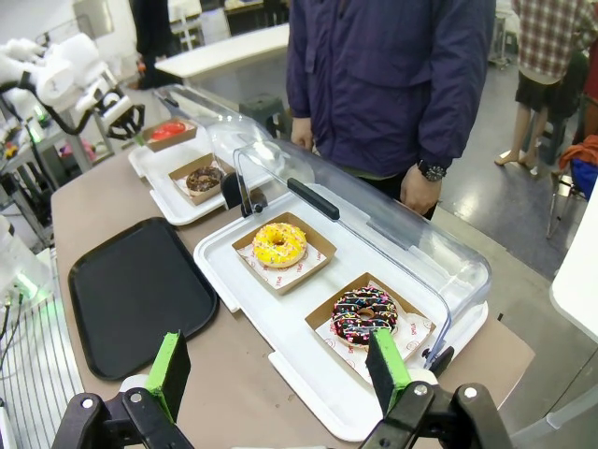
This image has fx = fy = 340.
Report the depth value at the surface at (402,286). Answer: The surface at (402,286) appears at a camera distance of 52.6cm.
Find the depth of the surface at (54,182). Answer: The z-distance from the camera to the surface at (54,182) is 207.5cm.
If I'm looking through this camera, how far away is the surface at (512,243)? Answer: The range from the camera to the surface at (512,243) is 148.8cm.
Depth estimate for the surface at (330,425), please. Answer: The camera sees the surface at (330,425) at a depth of 37.0cm.
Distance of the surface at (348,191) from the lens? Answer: The surface at (348,191) is at a depth of 45.6cm.
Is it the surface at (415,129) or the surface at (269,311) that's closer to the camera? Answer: Out of the surface at (415,129) and the surface at (269,311), closest to the camera is the surface at (269,311).
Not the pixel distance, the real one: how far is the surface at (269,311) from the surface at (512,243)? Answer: As the crow flies, the surface at (269,311) to the surface at (512,243) is 148.8cm.
